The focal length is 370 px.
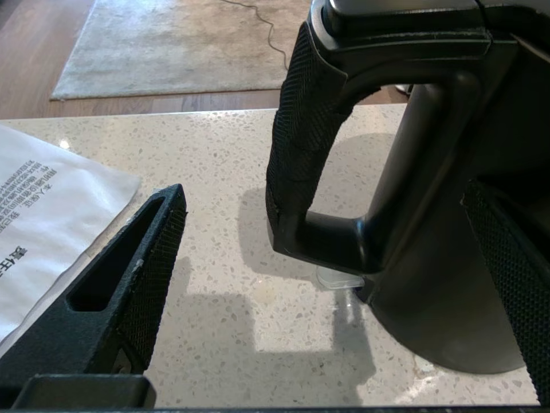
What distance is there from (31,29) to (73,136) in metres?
2.165

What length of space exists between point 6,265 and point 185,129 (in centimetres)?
17.0

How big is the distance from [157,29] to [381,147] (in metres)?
1.989

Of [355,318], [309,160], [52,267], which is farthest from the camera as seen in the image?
[52,267]

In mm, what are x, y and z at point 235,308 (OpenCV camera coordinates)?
(-25, 66, 239)

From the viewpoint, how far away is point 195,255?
0.863 ft

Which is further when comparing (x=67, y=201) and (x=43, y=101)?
(x=43, y=101)

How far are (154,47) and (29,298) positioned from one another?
188.2 cm

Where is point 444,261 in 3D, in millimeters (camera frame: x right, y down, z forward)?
(73, 23, 154)

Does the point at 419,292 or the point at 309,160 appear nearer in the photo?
the point at 309,160

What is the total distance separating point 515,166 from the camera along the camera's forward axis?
0.111m

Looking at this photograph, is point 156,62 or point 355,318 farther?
point 156,62

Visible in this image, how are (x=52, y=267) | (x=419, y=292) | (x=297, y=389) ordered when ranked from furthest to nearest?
(x=52, y=267) → (x=297, y=389) → (x=419, y=292)

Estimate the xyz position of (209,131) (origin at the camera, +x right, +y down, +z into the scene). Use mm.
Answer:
(-58, -67, 337)

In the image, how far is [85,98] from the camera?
5.381ft

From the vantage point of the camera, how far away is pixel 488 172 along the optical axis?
0.389ft

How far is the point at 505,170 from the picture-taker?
114 mm

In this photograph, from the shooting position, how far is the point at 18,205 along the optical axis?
11.29 inches

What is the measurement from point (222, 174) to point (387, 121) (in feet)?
0.511

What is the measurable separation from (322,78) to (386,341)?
17.8cm

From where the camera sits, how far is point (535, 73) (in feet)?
0.308

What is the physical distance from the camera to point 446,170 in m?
0.131

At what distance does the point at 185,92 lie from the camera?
1644 mm
